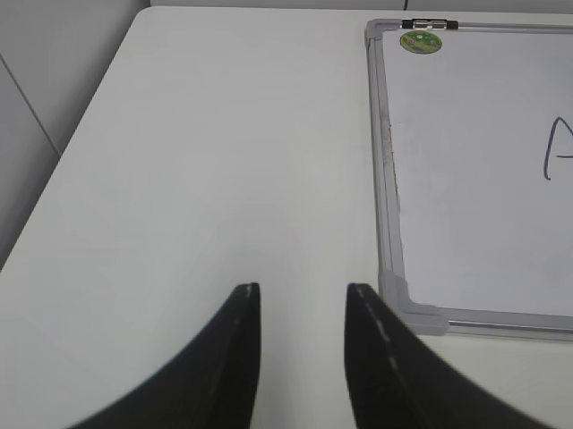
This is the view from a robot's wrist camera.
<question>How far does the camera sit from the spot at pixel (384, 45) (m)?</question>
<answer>Approximately 0.599 m.</answer>
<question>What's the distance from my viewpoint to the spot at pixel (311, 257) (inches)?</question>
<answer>Approximately 15.0 in.</answer>
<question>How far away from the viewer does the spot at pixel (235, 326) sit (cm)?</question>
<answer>Approximately 9.2 cm.</answer>
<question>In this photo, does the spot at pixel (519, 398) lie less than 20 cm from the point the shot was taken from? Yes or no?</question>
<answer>No.</answer>
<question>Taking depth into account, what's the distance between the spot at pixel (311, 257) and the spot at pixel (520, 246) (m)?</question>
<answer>Approximately 0.186 m.</answer>
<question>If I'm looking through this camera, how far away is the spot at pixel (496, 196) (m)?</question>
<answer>Approximately 0.429 m.</answer>
